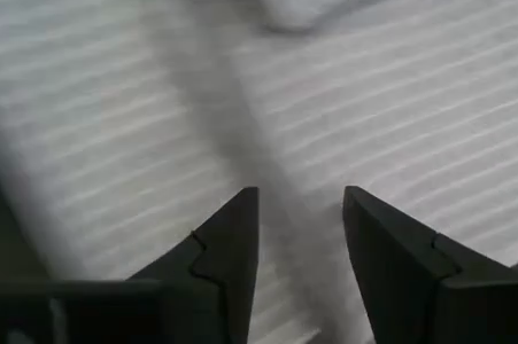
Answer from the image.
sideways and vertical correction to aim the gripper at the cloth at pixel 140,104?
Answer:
2.0 inches left; 1.0 inches up
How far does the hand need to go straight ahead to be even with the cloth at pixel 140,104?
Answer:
0.8 inches
